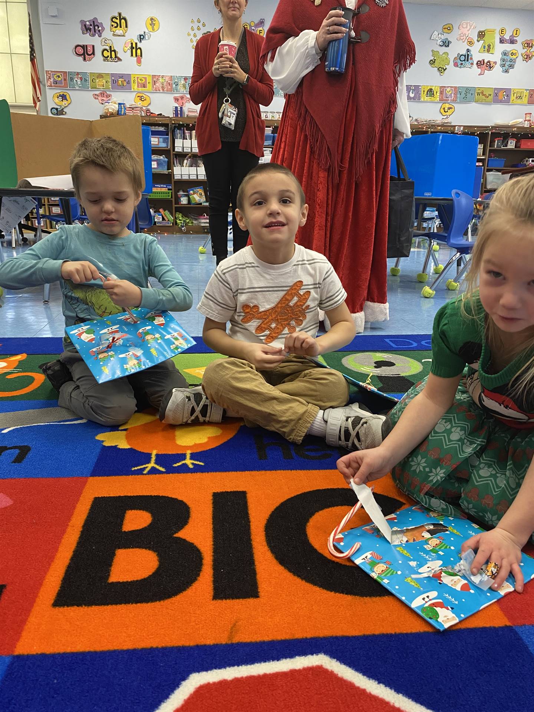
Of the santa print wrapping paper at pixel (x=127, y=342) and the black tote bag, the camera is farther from the black tote bag.
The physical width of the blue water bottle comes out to 7 centimeters.
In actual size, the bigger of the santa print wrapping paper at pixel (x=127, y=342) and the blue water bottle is the santa print wrapping paper.
